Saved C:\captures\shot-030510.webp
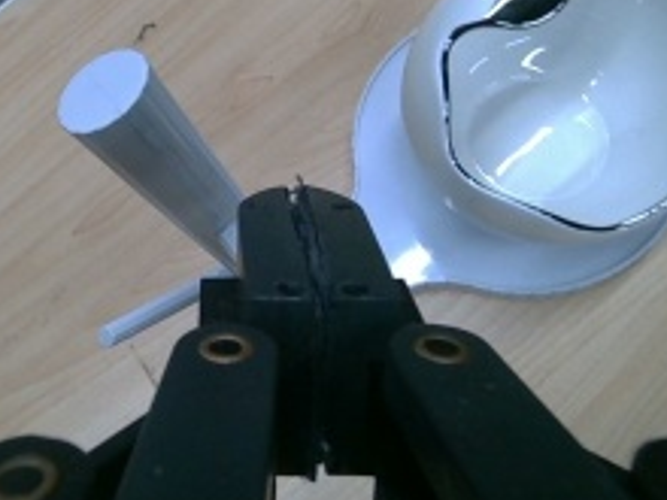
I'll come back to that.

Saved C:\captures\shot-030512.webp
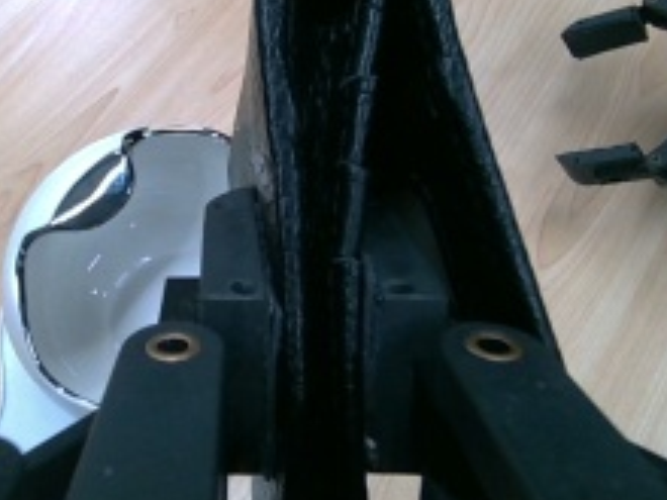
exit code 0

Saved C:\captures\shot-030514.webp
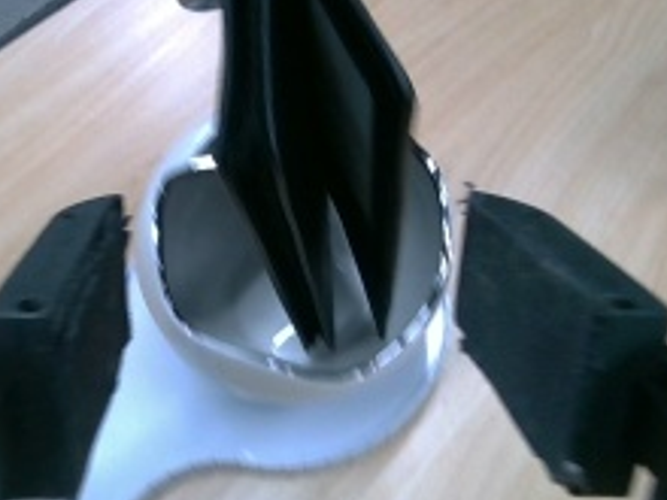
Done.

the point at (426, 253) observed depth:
11.6 inches
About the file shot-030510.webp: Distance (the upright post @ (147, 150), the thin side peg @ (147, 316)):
3.7 inches
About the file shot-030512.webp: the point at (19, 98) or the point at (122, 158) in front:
the point at (122, 158)
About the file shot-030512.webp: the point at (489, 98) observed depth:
16.9 inches
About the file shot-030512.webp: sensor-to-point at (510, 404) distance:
2.6 inches
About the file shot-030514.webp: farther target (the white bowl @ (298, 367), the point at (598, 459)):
the white bowl @ (298, 367)
